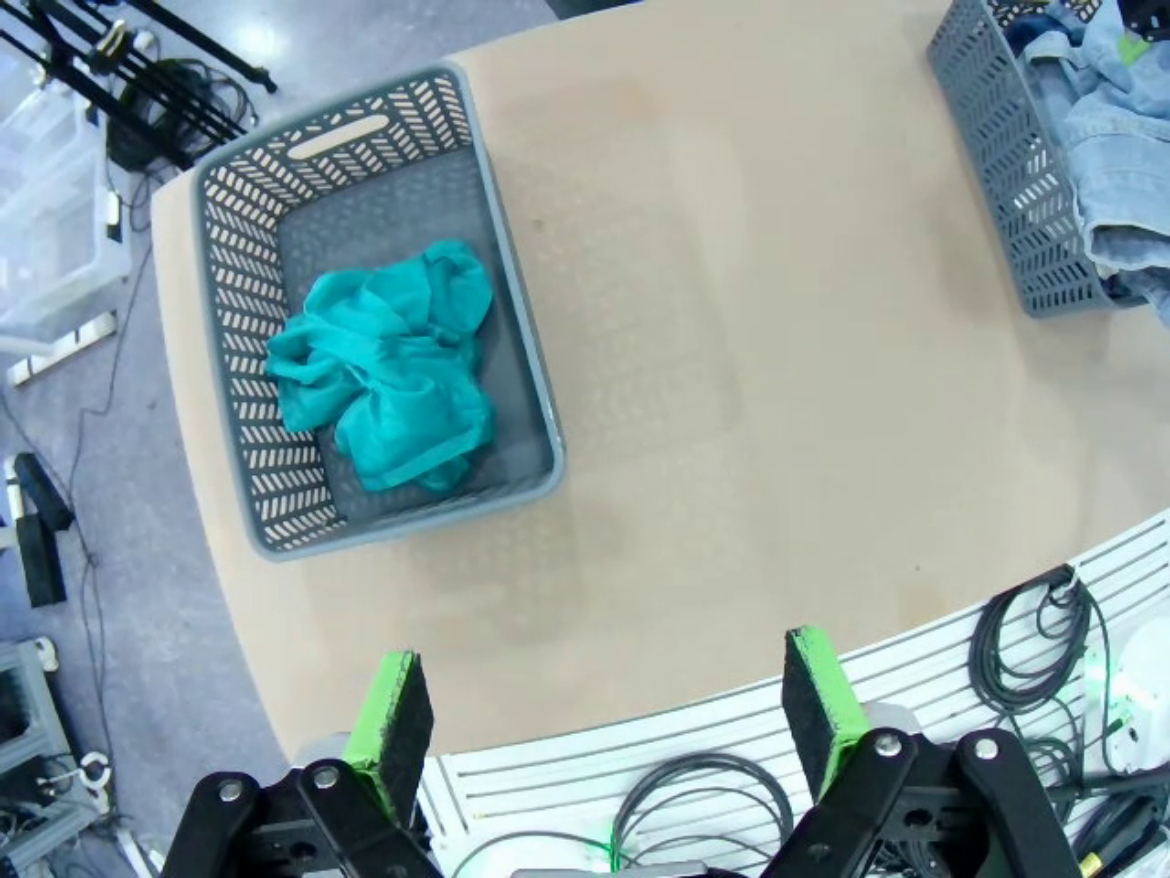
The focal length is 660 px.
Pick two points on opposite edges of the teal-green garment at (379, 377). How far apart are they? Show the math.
Real size ≈ 16.1 cm
Edges: (378, 270), (381, 490)
Size in pixels = sqrt((381 - 378)^2 + (490 - 270)^2) = 220 px
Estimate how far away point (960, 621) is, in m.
0.63
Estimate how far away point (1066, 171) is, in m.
0.38
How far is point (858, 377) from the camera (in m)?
0.50
